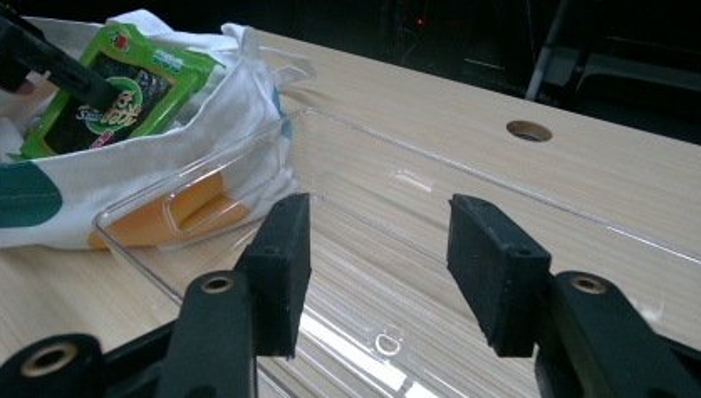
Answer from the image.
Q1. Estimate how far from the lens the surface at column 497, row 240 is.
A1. 7.8 cm

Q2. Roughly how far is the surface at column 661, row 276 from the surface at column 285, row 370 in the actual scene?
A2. 25.9 cm

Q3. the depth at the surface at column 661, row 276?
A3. 25.1 cm

